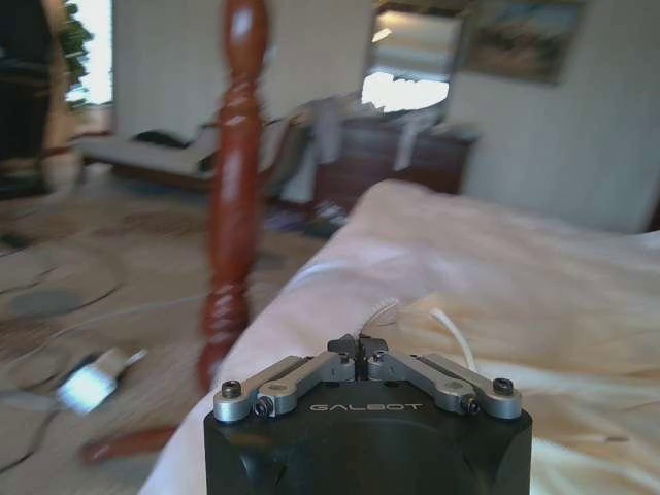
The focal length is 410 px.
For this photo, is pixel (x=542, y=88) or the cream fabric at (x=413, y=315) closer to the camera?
cream fabric at (x=413, y=315)
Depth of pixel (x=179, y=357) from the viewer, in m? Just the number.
1.387
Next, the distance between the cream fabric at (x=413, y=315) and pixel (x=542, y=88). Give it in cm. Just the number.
345.8
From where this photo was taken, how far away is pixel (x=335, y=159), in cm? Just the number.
315.9
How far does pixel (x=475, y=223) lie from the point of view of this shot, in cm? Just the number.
121.0
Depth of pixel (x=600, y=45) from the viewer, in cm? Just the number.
309.1
